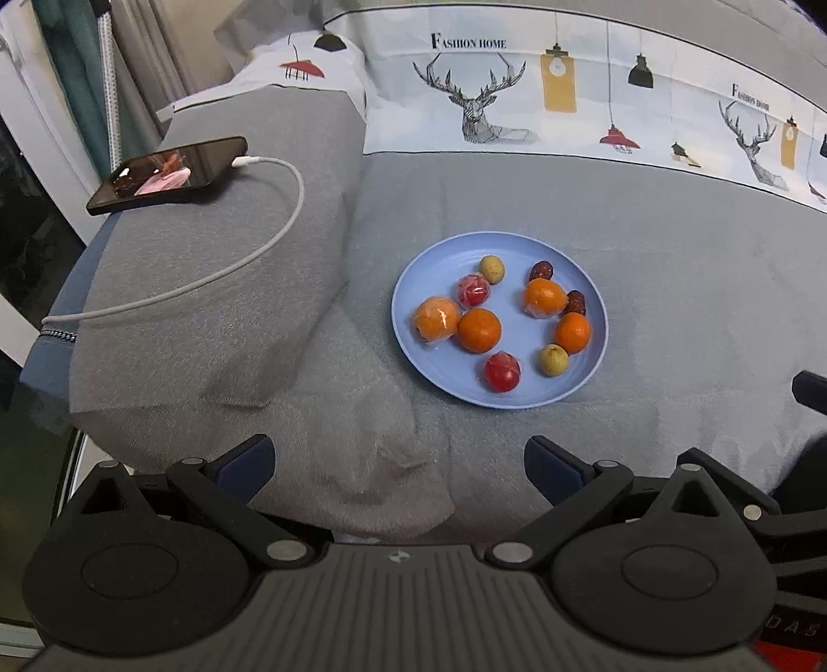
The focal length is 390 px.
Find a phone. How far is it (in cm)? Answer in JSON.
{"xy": [170, 176], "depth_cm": 25.2}
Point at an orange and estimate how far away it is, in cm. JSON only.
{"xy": [478, 330], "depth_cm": 31.7}
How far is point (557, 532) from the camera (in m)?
0.064
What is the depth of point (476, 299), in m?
0.346
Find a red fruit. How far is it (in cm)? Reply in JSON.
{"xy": [501, 367], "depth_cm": 30.0}
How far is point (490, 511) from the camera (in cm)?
26.8
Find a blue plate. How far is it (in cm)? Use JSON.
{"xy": [434, 271], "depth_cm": 37.6}
